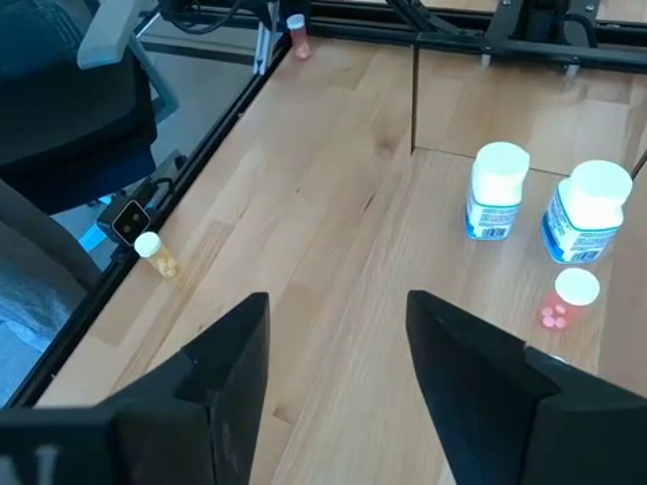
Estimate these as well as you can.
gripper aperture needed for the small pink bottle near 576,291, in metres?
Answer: 0.025 metres
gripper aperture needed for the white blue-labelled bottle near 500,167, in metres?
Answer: 0.039 metres
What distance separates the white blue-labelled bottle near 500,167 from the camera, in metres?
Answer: 0.340 metres
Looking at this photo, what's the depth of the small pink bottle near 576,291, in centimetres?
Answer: 30.1 centimetres
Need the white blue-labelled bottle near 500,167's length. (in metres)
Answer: 0.086 metres
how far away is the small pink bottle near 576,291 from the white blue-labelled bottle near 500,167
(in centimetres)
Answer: 10.6 centimetres
